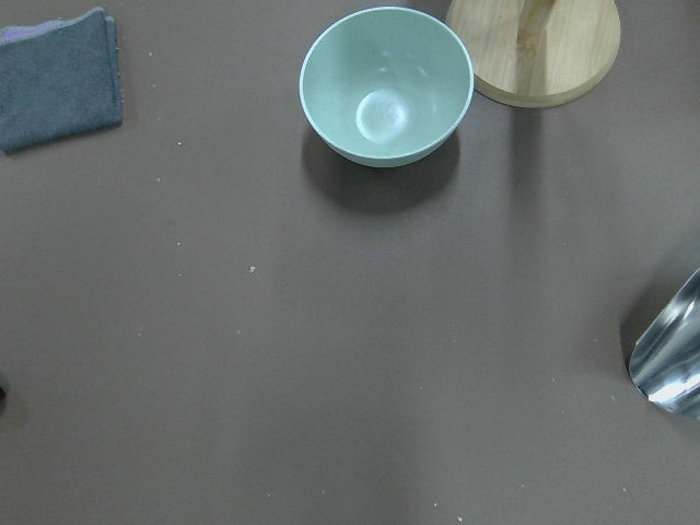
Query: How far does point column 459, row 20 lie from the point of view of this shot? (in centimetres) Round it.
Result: 45 centimetres
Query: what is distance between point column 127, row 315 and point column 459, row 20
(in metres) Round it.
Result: 0.39 metres
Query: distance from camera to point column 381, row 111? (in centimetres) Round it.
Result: 43 centimetres
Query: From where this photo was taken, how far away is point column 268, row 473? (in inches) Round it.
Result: 15 inches
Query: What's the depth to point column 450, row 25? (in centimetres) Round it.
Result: 45 centimetres
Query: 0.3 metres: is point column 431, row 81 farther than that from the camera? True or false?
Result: true
